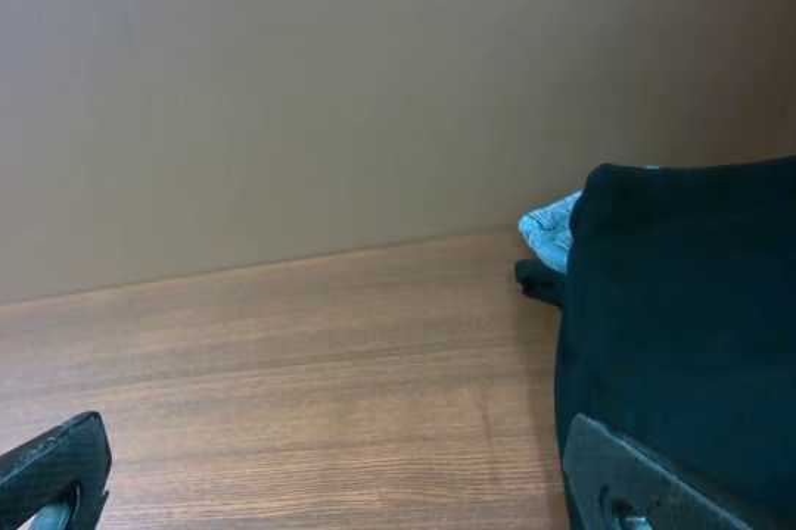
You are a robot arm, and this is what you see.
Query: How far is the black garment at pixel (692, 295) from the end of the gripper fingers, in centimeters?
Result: 37.0 cm
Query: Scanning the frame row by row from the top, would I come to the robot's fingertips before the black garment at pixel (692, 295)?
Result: no
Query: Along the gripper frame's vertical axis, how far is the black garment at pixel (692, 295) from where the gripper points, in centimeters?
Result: 9.9 cm down
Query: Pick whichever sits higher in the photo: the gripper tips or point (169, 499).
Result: the gripper tips
